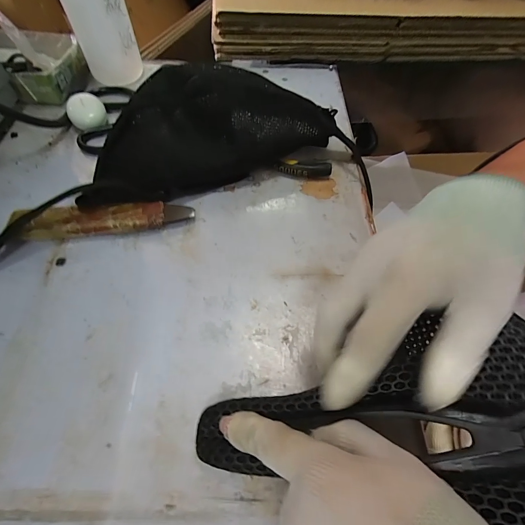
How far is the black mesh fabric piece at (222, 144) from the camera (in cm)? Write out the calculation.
Endpoints: (97, 154), (336, 130)
Actual size ≈ 27.4 cm
Apparent size = √((336 - 97)² + (154 - 130)²) = 240 px
Focal length ≈ 300 px
Distance from the camera = focal length · actual size / apparent size = 300 · 27.4 / 240 = 34.2 cm
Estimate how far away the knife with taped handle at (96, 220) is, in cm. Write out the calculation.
Endpoints: (24, 228), (194, 213)
Actual size ≈ 18.1 cm
Apparent size = √((194 - 24)² + (228 - 213)²) = 171 px
Distance from the camera = focal length · actual size / apparent size = 300 · 18.1 / 171 = 31.8 cm
